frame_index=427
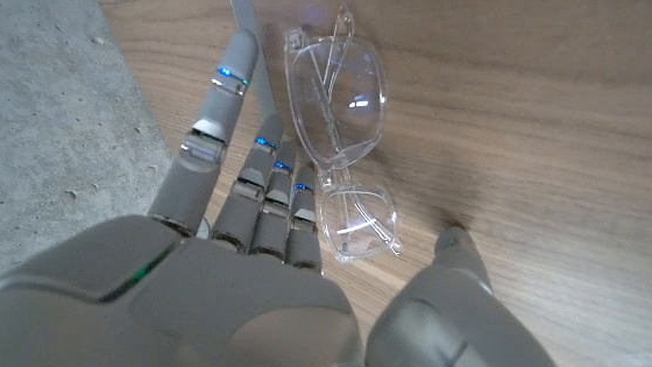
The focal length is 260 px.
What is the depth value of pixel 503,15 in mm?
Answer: I'd say 98 mm.
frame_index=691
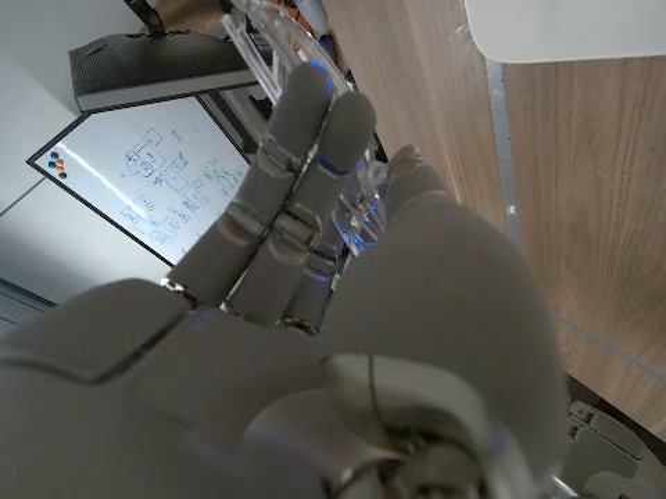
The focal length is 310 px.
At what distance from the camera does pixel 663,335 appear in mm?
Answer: The camera is 355 mm from pixel 663,335.
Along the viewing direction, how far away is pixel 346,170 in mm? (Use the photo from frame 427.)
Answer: 175 mm, roughly.
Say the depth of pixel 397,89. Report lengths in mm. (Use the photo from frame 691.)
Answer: Approximately 441 mm.
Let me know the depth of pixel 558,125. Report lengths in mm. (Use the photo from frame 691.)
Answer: That's 284 mm.
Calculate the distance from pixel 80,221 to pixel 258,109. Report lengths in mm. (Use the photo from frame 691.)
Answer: They're about 1223 mm apart.
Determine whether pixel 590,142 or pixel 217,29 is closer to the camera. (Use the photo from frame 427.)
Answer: The nearer one is pixel 590,142.
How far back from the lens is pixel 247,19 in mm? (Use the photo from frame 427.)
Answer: I'd estimate 162 mm.
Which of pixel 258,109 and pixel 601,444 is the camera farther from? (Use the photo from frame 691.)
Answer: It's pixel 258,109.
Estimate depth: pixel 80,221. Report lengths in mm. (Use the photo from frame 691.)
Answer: Looks like 1895 mm.
